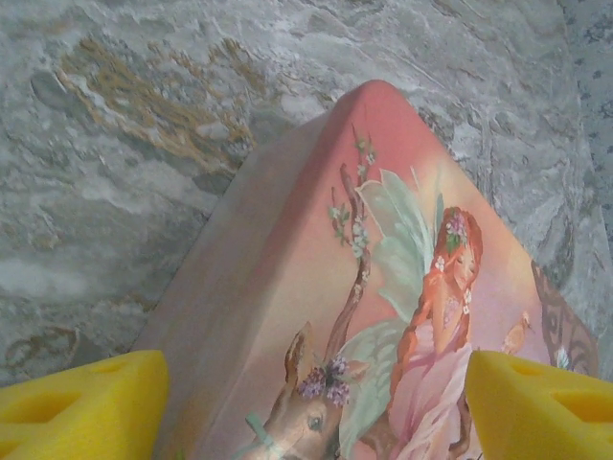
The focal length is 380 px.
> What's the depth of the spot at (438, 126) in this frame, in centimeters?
30.5 cm
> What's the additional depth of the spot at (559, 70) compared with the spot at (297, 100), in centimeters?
28.4 cm
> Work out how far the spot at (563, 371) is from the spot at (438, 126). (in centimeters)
25.9 cm
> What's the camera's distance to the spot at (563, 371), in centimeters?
7.8 cm
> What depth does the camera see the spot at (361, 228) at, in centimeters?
11.6 cm
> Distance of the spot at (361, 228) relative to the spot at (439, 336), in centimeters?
5.4 cm
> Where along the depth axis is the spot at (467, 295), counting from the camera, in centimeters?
15.0 cm
